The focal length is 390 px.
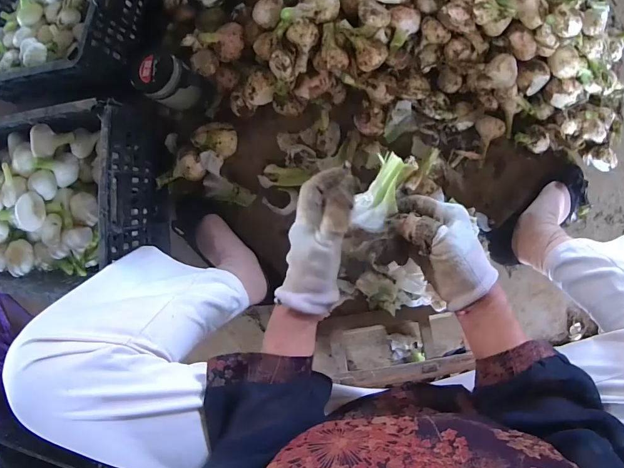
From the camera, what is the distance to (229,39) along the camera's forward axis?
550 millimetres

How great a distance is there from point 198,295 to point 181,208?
0.819 ft

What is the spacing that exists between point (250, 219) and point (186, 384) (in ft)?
1.204

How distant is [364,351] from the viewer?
70.0cm

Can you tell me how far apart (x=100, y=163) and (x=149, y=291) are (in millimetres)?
188

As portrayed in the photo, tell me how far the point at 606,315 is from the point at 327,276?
0.351 meters

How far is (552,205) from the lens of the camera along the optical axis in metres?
0.550

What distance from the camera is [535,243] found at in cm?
52.5

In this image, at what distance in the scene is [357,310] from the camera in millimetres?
679

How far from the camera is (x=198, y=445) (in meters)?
0.353

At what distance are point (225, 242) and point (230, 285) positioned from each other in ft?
0.334

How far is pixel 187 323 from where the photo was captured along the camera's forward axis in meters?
0.453

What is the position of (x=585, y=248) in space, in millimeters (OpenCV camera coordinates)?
(382, 20, 448)

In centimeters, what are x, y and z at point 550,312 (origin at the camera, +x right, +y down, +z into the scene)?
(46.4, 15.7, 64.6)

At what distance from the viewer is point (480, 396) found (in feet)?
1.147

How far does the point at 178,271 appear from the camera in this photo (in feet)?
1.724

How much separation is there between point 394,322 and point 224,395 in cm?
38.9

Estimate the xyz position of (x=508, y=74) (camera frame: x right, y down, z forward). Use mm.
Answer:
(294, -248, 502)
